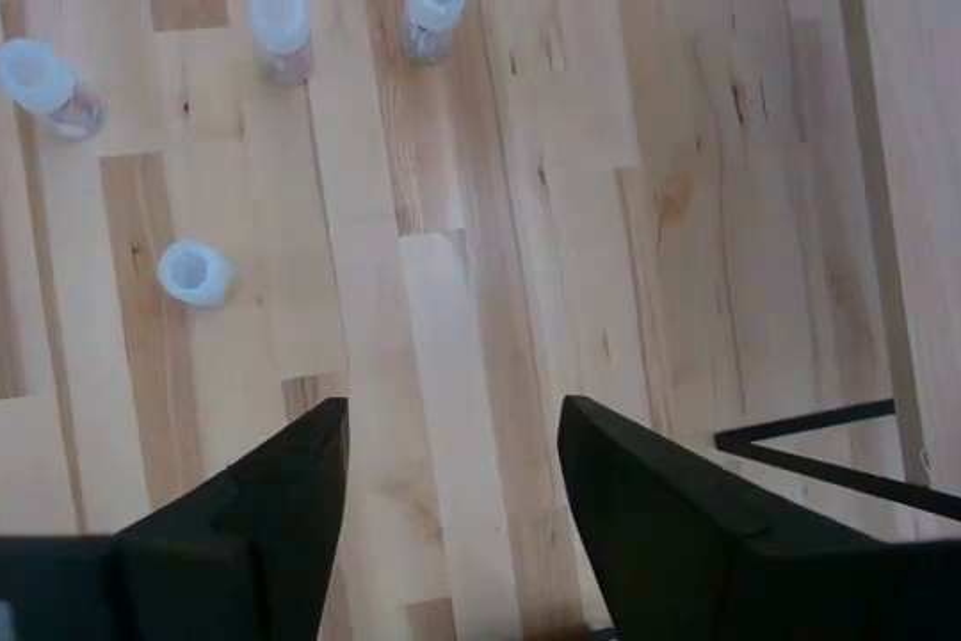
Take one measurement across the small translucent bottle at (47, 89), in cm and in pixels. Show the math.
Actual span ~ 3.1 cm
Endpoints: (27, 110), (69, 68)
Span in pixels = sqrt((69 - 27)**2 + (110 - 68)**2) = 59 px
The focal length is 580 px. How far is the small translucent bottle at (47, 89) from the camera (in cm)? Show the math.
Distance = focal length * actual span / span in pixels = 580 * 3.1 / 59 = 30.5 cm
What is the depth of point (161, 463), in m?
0.357
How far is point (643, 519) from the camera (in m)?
0.074
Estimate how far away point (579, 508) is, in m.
0.095
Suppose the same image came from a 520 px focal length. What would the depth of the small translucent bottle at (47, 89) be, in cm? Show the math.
Distance = focal length * actual span / span in pixels = 520 * 3.1 / 59 = 27.3 cm
